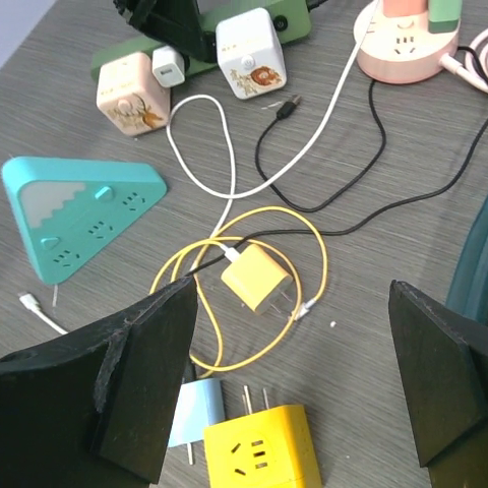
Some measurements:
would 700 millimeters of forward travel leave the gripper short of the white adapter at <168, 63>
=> no
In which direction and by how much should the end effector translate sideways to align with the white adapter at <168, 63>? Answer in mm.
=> left by 129
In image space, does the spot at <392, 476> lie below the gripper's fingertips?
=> yes
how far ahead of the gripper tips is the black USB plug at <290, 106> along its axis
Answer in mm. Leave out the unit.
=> 284
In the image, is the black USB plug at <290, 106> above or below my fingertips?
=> above
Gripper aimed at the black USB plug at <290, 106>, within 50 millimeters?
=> no
